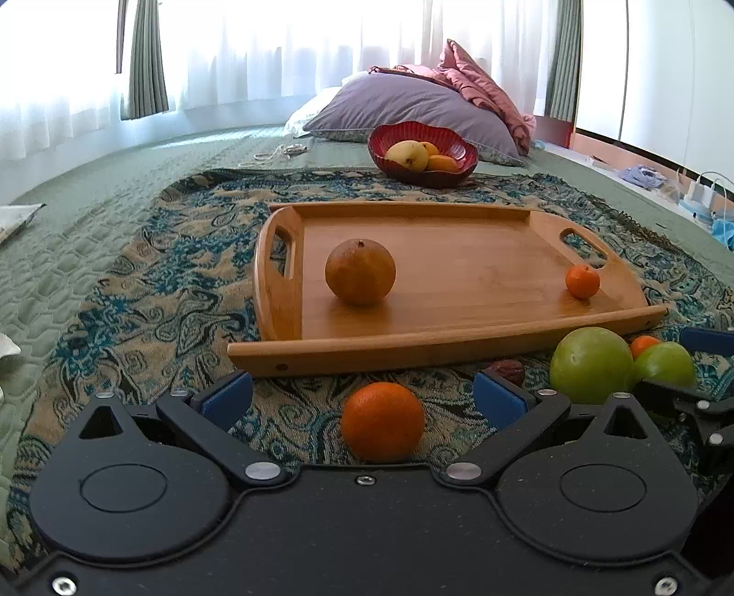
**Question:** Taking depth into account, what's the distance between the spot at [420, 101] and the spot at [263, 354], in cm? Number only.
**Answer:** 100.8

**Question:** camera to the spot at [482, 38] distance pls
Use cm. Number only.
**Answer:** 136.0

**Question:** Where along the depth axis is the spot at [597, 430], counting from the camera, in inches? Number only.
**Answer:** 2.5

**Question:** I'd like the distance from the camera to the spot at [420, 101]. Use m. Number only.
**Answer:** 0.947

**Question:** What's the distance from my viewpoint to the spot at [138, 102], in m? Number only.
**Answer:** 1.157

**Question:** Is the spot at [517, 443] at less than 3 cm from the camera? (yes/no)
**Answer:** No.

